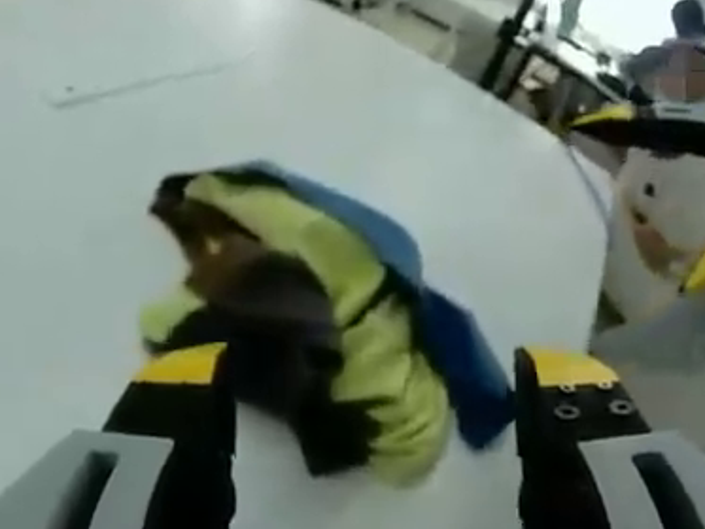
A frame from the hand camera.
The garment at (318, 324) — depth? Answer in a sentence. -> The camera sees the garment at (318, 324) at a depth of 20.6 centimetres.
Say which is more distant from the camera: the template at (127, 80) or the spot at (263, 488). Answer in a sentence. -> Of the template at (127, 80) and the spot at (263, 488), the one farther from the camera is the template at (127, 80).
The spot at (601, 201) closer than 80 centimetres to the lens? -> yes
Which of the two, the spot at (275, 320) or the spot at (324, 76), is further from the camera? Answer in a sentence. -> Of the spot at (275, 320) and the spot at (324, 76), the one with the larger depth is the spot at (324, 76).
distance from camera to the spot at (284, 95)? Answer in a sentence. -> The camera sees the spot at (284, 95) at a depth of 48.7 centimetres.
